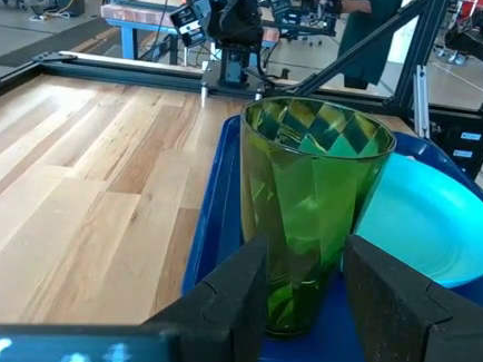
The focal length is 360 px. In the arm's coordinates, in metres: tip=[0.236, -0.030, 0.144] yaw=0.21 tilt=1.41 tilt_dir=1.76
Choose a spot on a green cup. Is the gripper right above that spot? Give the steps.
Green cup: at (323, 143)
Where the gripper would land: below the image
Offset right in the image ≈ 0.024 m
Offset up in the image ≈ 0.143 m
Image right, in the arm's axes = (cos(yaw), sin(yaw)) = (cos(0.21), sin(0.21)) = (0.978, 0.208)
Image up, in the arm's axes = (-sin(yaw), cos(yaw)) = (-0.208, 0.978)
Move = offset right × image right + offset up × image up = 0.024 × (0.978, 0.208) + 0.143 × (-0.208, 0.978) = (-0.006, 0.145) m
Goal = tip + move = (0.236, -0.030) + (-0.006, 0.145) = (0.230, 0.115) m
Distance to move = √((-0.006)² + 0.145²) = 0.145 m
Lined up (within 0.02 m)? 0.145 ≥ 0.02, so no
